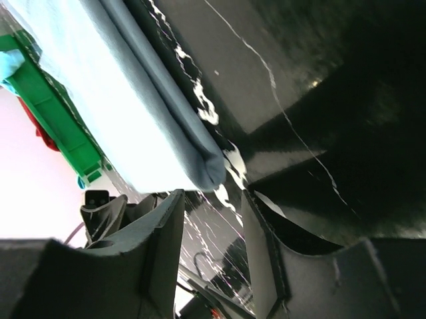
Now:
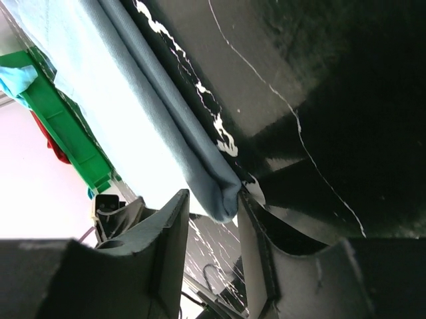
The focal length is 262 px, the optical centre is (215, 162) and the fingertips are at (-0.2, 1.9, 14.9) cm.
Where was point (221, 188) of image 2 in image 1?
[205, 159]
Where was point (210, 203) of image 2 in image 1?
[195, 173]
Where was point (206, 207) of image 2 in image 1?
[192, 178]
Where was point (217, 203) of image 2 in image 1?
[201, 173]
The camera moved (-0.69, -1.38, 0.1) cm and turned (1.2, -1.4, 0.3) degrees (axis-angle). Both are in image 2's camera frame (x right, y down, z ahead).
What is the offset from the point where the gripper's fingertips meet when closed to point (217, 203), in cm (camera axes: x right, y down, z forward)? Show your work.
In image 1: (201, 173)
Lens distortion: small
Without the rotation = (201, 173) rotated by (-1.2, 1.4, -0.3) degrees = (207, 179)
Shift in y = 179 − 203 = -24 px
Pixels from centre = 179 − 162 = 17 px
Depth = (focal length × move down − pixels from centre × move ahead) ÷ shift = (262 × (-1.38) − 17 × 0.1) ÷ (-24) = (-361.56 − 1.7) ÷ (-24) = -363.26 ÷ (-24) = 15.1 cm
Right of the camera = (x − centre x) × depth ÷ focal length = (217 − 215) × 15.1 ÷ 262 = 0.1 cm
Down from the camera = (y − centre y) × depth ÷ focal length = (203 − 162) × 15.1 ÷ 262 = 2.4 cm
From the fingertips = (right, down, depth) − fingertips = (0.1, 2.4, 15.1) − (-0.2, 1.9, 14.9) = (0.3, 0.5, 0.2) cm
Is that point where the fingertips would close? yes
